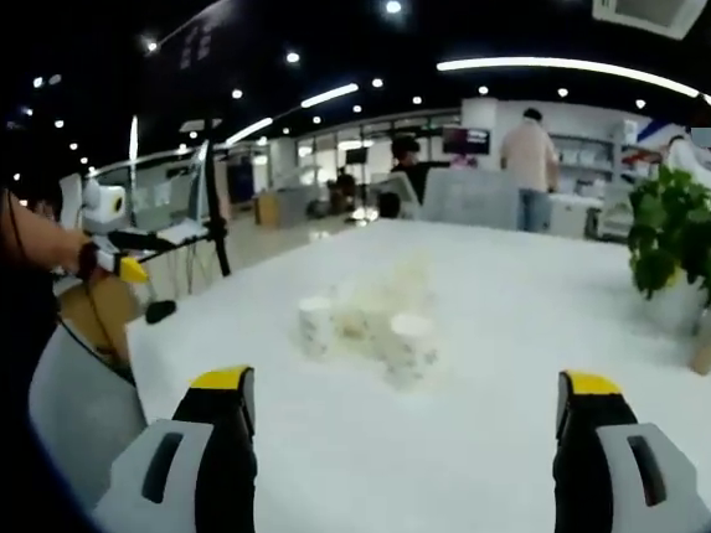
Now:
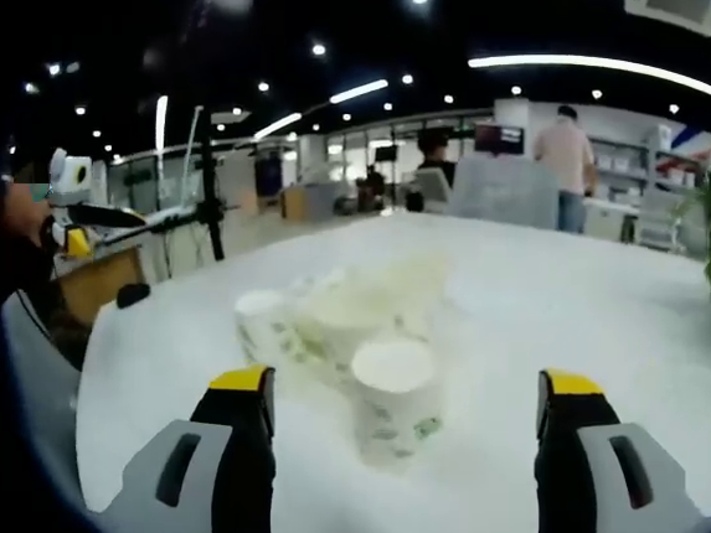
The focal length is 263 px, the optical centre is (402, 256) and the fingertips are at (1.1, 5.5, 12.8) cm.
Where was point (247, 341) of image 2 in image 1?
[311, 331]
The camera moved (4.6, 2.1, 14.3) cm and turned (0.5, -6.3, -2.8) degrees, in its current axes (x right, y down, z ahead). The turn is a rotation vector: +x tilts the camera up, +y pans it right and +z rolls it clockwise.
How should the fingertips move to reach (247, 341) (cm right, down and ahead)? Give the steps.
Match in image 1: (311, 331)
Lens distortion: too large to triangulate
Estimated depth ≈ 18.7 cm
Right of the camera ≈ -13.1 cm
Down from the camera ≈ 7.2 cm
From the fingertips = (right, down, depth) − fingertips = (-13.1, 7.2, 18.7) − (1.1, 5.5, 12.8) = (-14.2, 1.7, 5.9) cm
Is that point where the fingertips would close? no
